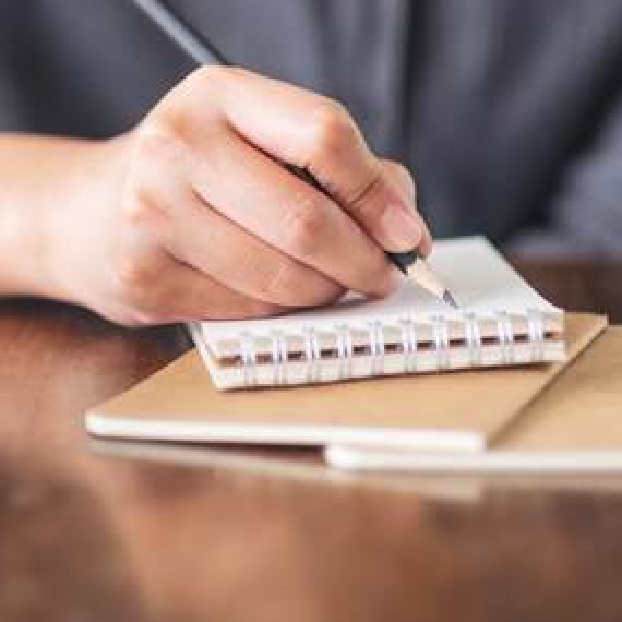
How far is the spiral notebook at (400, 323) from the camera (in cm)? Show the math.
Edges: (191, 338), (557, 307)
Real span ≈ 14.5 cm
Span in pixels = √((557 − 191)² + (338 − 307)²) = 367 px
Focal length ≈ 1730 px
Depth = focal length × real span ÷ span in pixels = 1730 × 14.5 ÷ 367 = 68.4 cm
